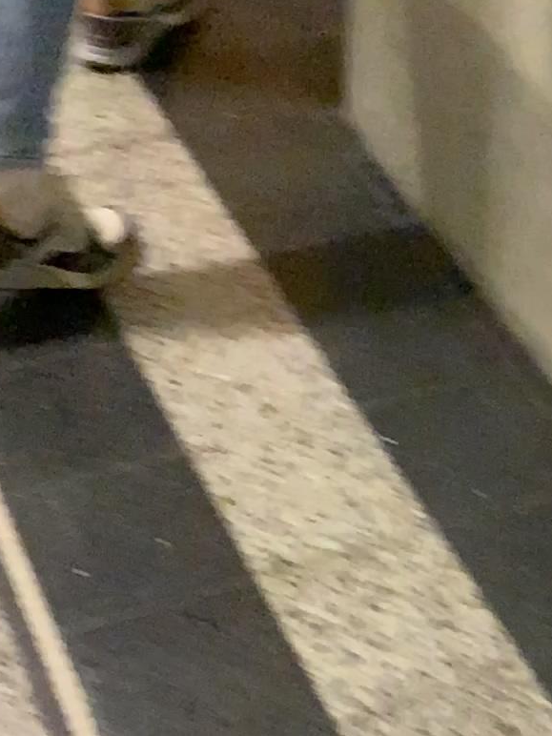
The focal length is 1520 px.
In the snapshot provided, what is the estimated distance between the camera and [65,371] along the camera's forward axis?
1.76m

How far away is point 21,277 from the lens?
5.90 ft

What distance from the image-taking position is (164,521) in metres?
1.56

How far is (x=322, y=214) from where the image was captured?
2014mm

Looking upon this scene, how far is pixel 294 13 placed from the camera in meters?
2.44

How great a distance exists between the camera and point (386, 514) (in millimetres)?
1577

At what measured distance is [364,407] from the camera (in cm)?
171
